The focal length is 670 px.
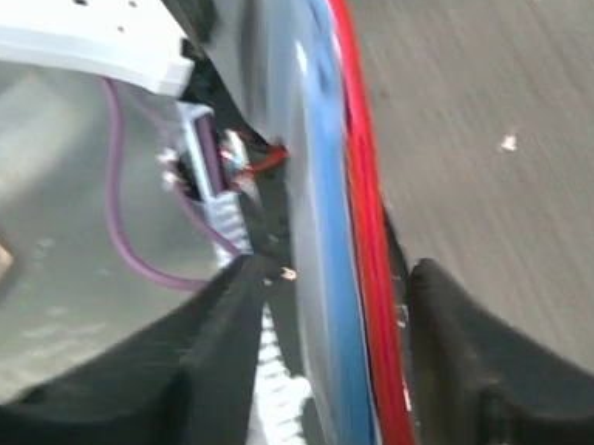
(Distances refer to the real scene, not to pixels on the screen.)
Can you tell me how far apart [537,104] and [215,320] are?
421mm

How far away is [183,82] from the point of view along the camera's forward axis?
16.54 inches

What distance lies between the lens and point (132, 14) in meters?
0.401

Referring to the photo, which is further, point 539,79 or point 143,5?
point 539,79

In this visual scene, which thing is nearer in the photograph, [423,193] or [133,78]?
[133,78]

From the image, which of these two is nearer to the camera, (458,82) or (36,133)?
(458,82)

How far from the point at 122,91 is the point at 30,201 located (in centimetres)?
13.1

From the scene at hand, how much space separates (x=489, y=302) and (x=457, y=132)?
0.128 m

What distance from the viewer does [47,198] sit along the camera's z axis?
2.038 feet

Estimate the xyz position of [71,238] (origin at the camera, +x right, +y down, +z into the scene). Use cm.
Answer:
(-19.4, 1.3, 59.8)

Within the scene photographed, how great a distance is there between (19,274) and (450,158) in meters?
0.388

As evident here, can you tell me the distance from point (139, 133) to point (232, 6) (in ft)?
1.606

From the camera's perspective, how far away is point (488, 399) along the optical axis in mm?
77

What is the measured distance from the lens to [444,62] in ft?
1.665

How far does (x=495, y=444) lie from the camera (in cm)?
7.4

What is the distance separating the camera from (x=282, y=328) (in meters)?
0.497

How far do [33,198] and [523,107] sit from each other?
0.438 m

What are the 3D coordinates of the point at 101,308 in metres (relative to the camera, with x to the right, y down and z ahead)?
(-0.159, 0.070, 0.565)

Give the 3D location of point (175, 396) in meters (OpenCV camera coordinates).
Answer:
(-0.015, 0.021, 0.084)

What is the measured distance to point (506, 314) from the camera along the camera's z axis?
44.2cm

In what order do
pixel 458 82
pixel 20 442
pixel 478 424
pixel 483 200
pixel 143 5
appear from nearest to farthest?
1. pixel 20 442
2. pixel 478 424
3. pixel 143 5
4. pixel 483 200
5. pixel 458 82

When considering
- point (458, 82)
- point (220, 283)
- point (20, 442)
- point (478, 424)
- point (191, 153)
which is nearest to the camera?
point (20, 442)

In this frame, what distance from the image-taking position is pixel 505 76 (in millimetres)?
485
